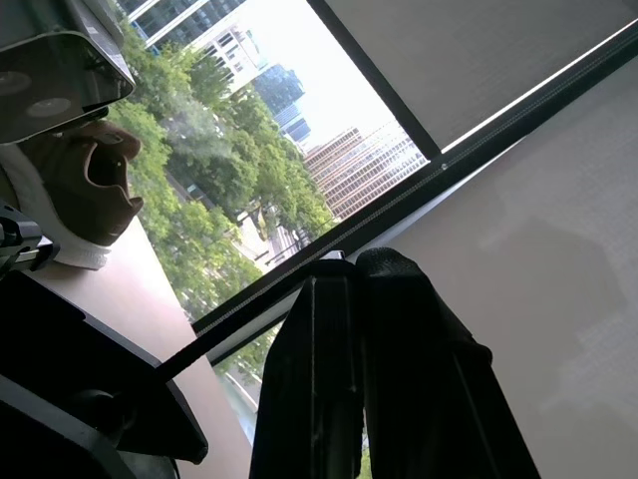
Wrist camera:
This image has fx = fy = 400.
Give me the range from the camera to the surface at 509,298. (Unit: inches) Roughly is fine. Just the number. 23
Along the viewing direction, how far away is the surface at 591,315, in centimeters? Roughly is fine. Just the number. 54
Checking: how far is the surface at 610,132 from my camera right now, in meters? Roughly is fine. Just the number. 0.58
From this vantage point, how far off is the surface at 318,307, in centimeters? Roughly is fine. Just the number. 7
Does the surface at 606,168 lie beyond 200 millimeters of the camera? yes
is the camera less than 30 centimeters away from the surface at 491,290 no
